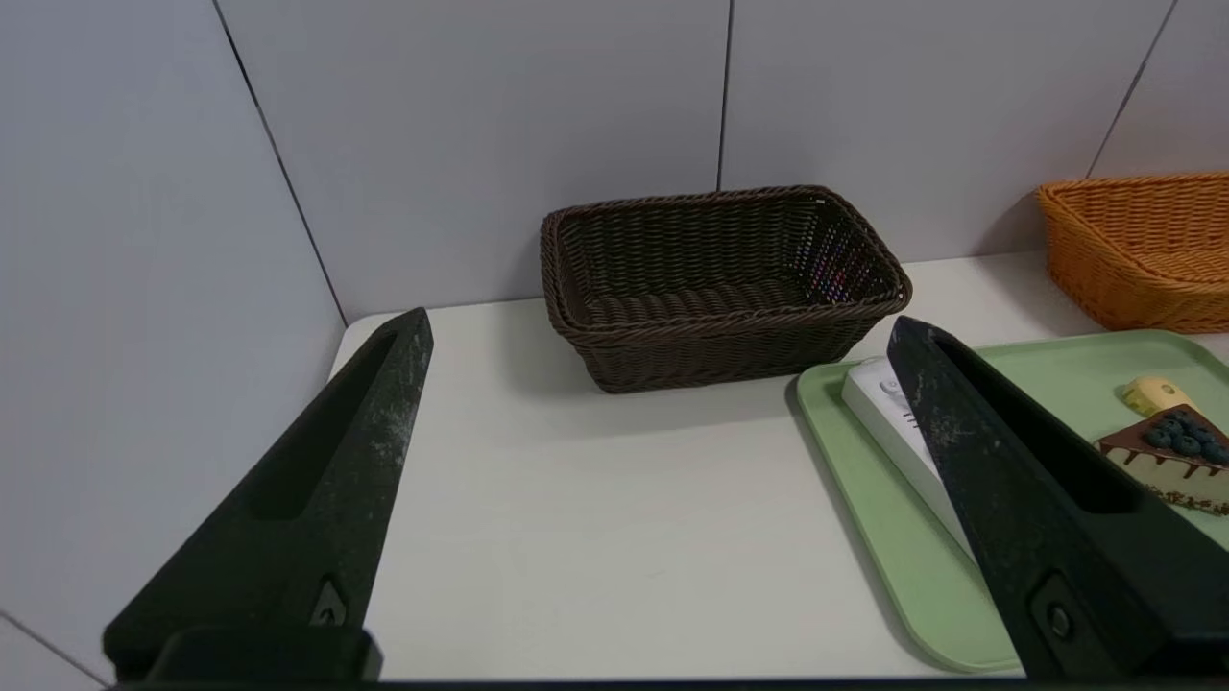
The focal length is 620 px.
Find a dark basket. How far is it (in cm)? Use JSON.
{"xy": [723, 286], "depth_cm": 66.0}
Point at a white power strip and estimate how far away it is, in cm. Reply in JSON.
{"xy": [872, 394], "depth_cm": 49.9}
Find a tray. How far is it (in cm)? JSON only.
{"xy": [1072, 372], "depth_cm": 55.0}
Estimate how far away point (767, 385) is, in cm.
55.9
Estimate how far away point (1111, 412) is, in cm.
51.2
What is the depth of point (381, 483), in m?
0.096
